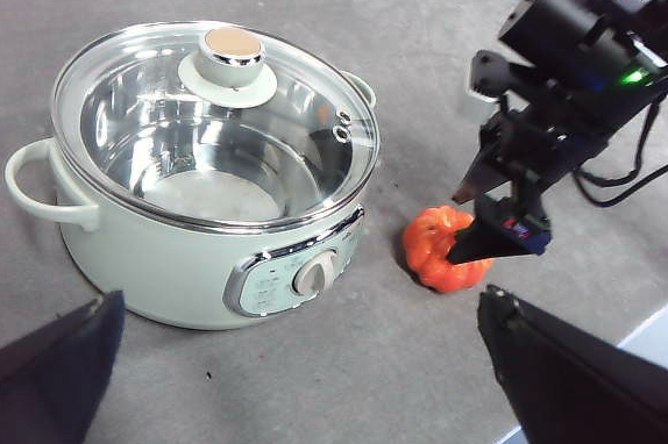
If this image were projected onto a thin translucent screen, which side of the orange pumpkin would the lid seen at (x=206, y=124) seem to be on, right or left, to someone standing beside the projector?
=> left
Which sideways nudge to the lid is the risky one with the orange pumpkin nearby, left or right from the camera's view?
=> right
